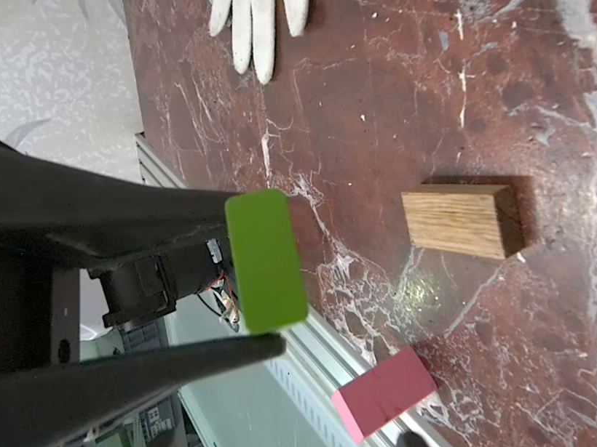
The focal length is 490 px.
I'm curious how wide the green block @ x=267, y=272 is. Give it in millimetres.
15 millimetres
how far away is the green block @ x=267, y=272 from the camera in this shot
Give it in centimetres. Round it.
11 centimetres
